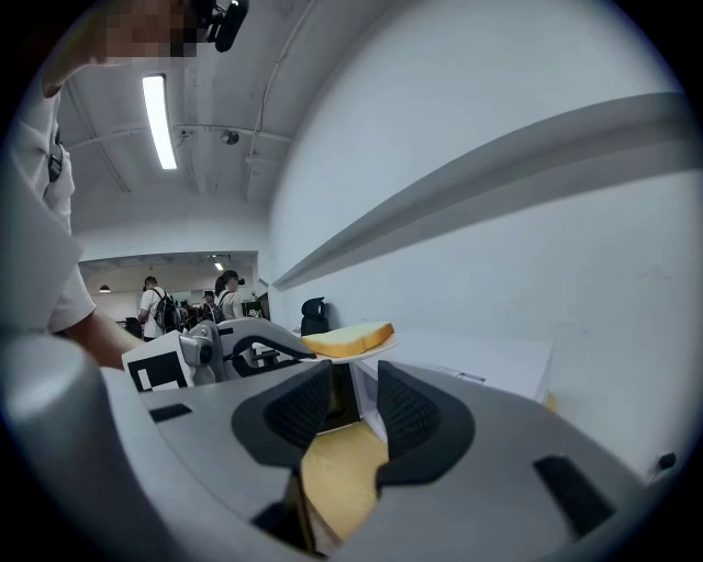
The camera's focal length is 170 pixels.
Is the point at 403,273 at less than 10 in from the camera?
no

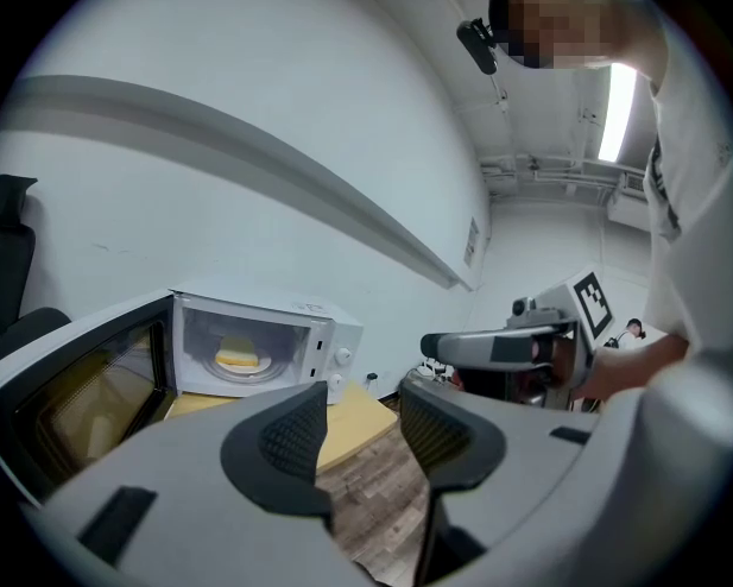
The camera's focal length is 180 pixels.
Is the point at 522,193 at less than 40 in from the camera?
no

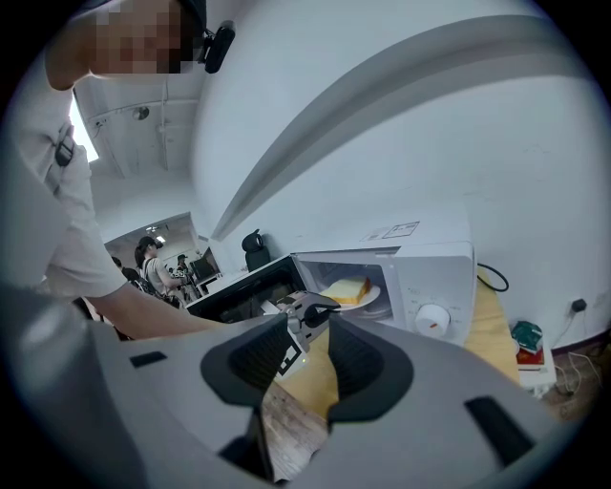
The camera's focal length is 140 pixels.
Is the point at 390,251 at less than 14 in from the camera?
yes

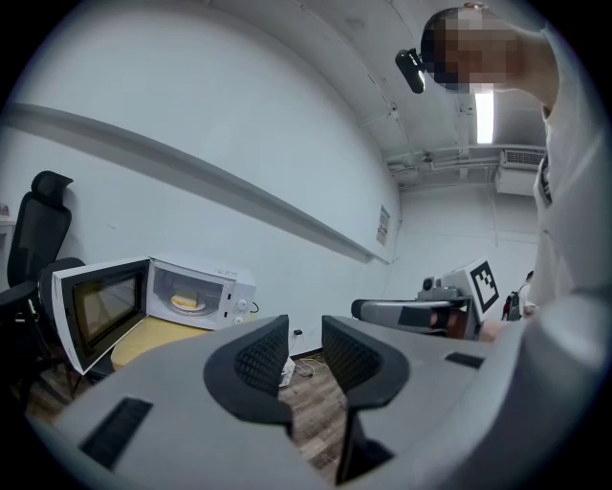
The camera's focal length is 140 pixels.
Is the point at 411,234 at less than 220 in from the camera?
yes

